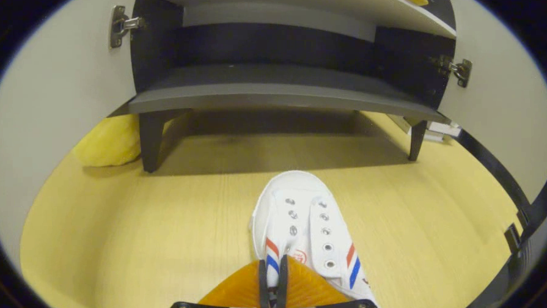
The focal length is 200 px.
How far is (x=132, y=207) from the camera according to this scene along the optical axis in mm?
183

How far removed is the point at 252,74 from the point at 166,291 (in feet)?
0.980

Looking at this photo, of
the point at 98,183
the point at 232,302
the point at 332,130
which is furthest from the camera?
the point at 332,130

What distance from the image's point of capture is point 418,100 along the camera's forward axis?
0.871 ft

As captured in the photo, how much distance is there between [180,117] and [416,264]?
0.473 meters

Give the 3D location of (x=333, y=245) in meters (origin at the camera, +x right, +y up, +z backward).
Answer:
(0.049, -0.082, -0.134)

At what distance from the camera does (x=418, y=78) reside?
0.270 meters

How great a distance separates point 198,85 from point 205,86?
0.014m

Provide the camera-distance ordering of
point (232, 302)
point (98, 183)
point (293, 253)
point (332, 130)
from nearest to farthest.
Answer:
1. point (232, 302)
2. point (293, 253)
3. point (98, 183)
4. point (332, 130)

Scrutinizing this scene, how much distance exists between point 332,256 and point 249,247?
3.12 inches

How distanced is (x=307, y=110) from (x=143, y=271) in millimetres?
427

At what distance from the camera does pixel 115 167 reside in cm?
23.3

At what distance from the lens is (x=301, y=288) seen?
8.2 cm

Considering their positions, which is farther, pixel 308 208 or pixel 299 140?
pixel 299 140

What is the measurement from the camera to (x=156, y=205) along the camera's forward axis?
191mm

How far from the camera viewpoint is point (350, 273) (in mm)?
110

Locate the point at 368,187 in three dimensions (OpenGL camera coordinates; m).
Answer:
(0.128, -0.050, -0.235)

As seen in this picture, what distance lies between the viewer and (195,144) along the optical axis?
0.957 ft

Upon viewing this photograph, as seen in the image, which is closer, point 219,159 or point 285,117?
point 219,159

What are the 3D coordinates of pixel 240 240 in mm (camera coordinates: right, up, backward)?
(-31, -94, -168)

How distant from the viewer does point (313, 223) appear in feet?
0.505

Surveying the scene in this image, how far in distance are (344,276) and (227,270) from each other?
0.329 feet

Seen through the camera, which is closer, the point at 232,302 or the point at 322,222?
the point at 232,302
